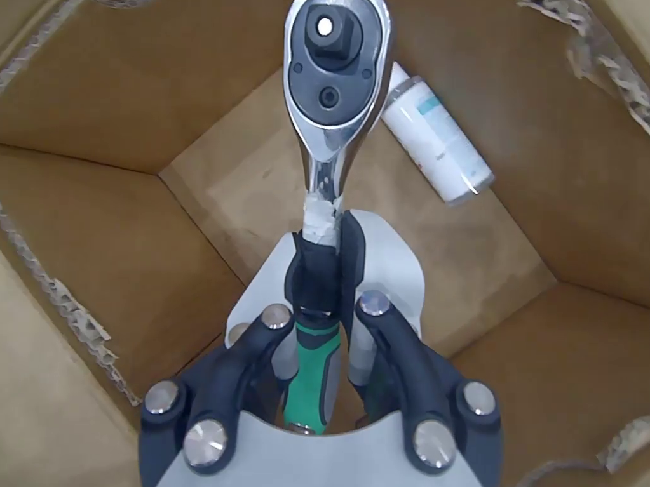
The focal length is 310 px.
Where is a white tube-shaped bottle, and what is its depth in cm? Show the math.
Position in the image: (434, 140)
Edges: (406, 151), (451, 117)
Size in pixels = √((451 − 406)² + (151 − 117)²) = 56 px
Real size ≈ 4.3 cm
Distance = focal length × real size / size in pixels = 310 × 4.3 / 56 = 23.8 cm
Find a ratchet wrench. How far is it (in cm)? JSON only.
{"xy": [337, 70], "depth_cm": 8.6}
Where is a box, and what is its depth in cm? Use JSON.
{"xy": [95, 75], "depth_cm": 14.6}
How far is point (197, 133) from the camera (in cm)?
25.3
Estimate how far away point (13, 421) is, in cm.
11.7
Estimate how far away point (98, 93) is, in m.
0.155
